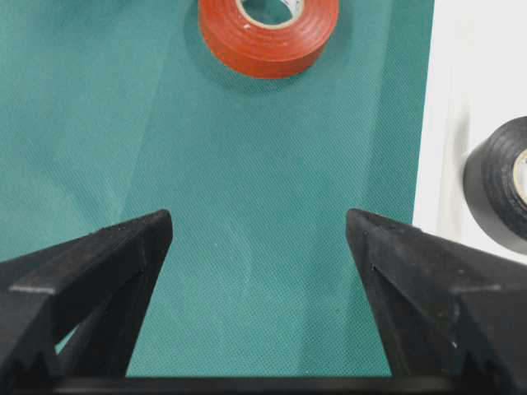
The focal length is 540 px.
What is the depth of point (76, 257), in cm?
10.6
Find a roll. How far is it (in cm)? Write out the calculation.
Position in the image: (258, 49)
Endpoints: (204, 39), (328, 39)
Size in the image = 328 - 204 = 124 px
Real size ≈ 6.5 cm
Depth = focal length * real size / size in the image = 540 * 6.5 / 124 = 28.3 cm
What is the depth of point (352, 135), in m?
0.29
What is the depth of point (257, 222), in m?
0.27
